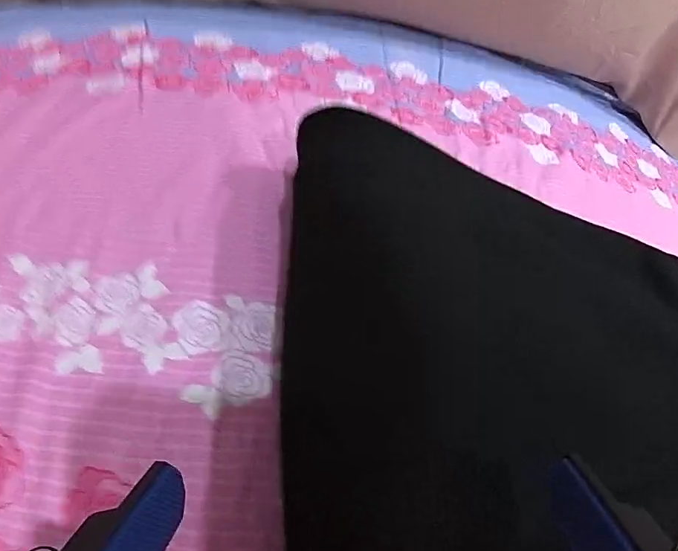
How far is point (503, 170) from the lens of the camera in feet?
1.169

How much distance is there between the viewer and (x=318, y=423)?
0.169 metres

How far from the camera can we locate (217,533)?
0.142m

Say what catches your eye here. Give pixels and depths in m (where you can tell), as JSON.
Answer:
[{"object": "pink rose-print bedspread", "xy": [18, 262], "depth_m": 0.193}, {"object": "black pants", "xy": [486, 381]}]

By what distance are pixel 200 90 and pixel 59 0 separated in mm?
328

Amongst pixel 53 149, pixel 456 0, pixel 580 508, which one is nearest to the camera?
pixel 580 508

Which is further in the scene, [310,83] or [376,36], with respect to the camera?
[376,36]

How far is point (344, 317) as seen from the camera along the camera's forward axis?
0.639 ft

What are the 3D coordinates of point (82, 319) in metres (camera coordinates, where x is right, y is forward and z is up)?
(-0.117, 0.184, -0.017)

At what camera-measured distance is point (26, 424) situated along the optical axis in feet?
0.482

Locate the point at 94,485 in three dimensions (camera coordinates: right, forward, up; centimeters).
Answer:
(-9.4, 14.1, -7.6)

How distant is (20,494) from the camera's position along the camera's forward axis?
0.129m

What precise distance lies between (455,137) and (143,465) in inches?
13.29

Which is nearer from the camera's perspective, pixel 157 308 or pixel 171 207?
pixel 157 308

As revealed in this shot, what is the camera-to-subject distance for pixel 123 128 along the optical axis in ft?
0.916

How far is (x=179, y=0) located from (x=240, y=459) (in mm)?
506

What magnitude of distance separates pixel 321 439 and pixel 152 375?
7.5cm

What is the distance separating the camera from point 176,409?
0.170 meters
